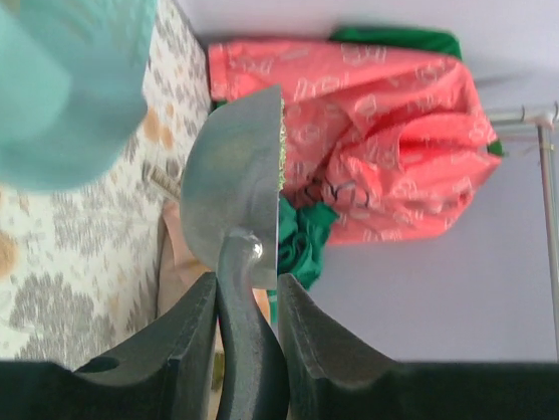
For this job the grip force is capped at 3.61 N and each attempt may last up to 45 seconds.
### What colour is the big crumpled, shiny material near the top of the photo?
Red

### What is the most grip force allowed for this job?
The grip force is capped at 3.61 N.

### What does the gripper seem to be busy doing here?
Holding a utensil by its handle

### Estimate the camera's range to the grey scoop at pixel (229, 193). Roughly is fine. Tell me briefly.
About 162 mm.

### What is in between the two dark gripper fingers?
A black curved handle

